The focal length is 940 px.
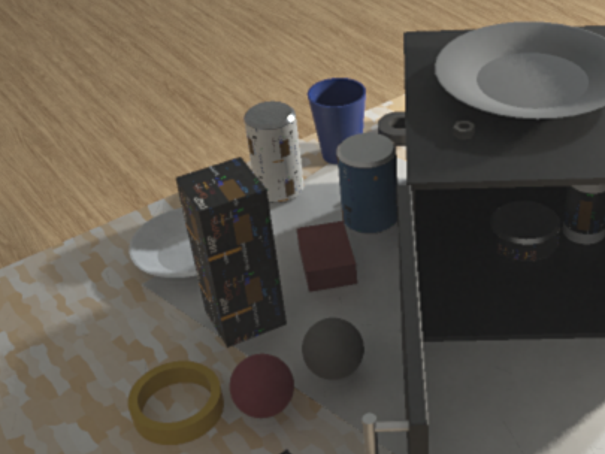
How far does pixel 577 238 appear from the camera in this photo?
3.713 feet

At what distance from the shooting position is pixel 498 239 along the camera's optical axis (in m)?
1.116

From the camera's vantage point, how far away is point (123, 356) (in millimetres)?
1070

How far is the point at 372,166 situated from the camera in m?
1.131

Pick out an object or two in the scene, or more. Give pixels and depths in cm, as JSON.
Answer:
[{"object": "can", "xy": [275, 150], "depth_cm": 121.3}, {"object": "box", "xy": [233, 250], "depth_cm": 98.9}, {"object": "ball", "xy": [332, 348], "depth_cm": 96.5}, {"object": "plate", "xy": [534, 69], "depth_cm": 105.0}]

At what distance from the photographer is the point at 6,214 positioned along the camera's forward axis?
8.616ft

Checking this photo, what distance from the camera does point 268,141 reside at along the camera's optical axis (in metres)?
1.205

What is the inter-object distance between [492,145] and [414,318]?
26.5 centimetres

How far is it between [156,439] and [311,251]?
0.985 ft

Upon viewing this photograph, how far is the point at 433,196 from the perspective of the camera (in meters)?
1.237

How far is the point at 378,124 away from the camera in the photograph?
1.369m

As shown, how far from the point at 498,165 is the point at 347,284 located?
0.923 ft

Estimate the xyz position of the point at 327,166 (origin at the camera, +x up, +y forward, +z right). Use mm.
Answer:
(85, 1328, 37)

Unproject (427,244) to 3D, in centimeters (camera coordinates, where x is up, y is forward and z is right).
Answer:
(-2.1, 116.0, 15.6)
